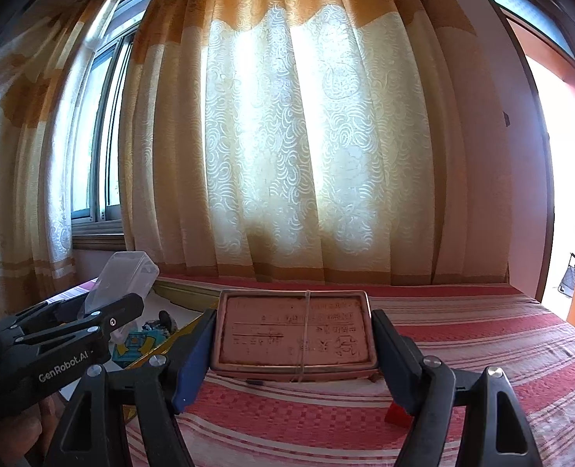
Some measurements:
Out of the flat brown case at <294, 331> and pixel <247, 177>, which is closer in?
flat brown case at <294, 331>
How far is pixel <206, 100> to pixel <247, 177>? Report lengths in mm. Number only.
218
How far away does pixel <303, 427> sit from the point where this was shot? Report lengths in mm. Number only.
157
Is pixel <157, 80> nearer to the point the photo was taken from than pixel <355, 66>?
nope
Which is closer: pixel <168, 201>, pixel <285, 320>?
pixel <285, 320>
